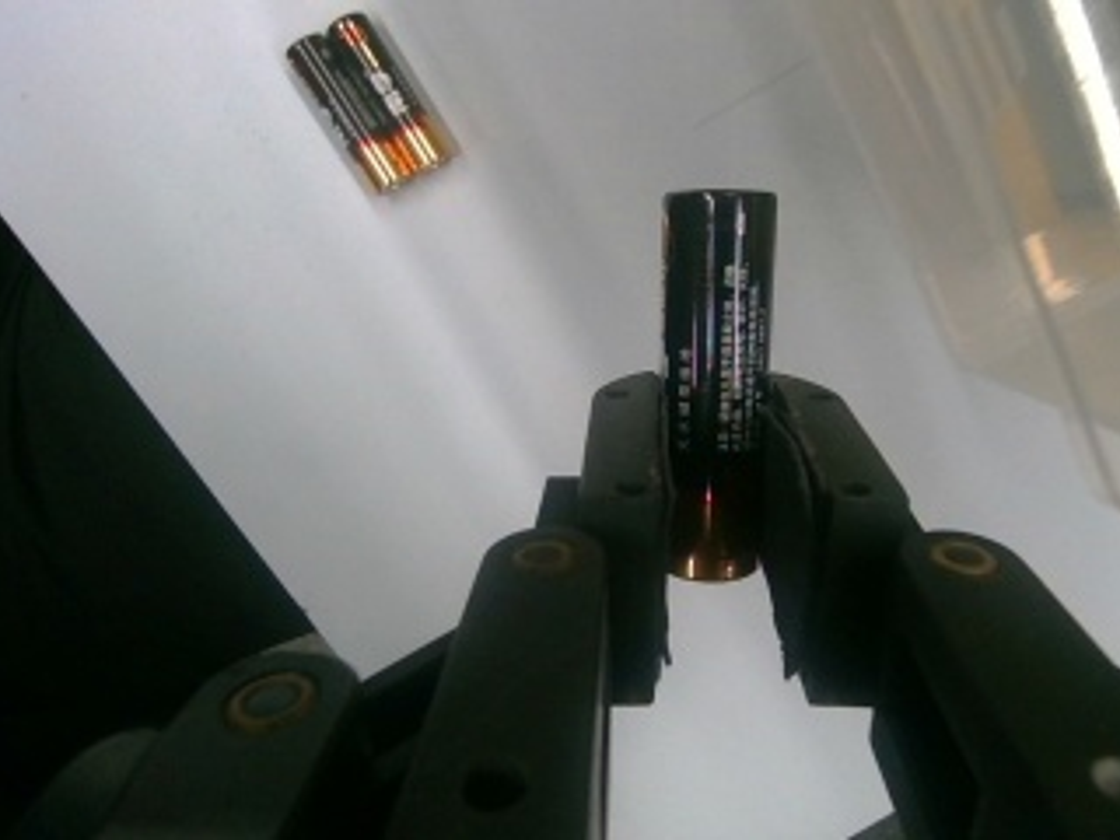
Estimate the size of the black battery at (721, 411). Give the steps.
Real size ≈ 5.3 cm
Endpoints: (721, 190), (721, 579)
Size in the image = 579 - 190 = 389 px
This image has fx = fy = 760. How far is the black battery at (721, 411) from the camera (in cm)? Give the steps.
Depth = focal length × real size / size in the image = 760 × 5.3 / 389 = 10.4 cm
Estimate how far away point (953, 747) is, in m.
0.06
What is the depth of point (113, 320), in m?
0.25
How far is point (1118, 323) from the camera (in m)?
0.29
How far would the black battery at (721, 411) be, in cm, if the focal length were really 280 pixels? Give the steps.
Depth = focal length × real size / size in the image = 280 × 5.3 / 389 = 3.8 cm
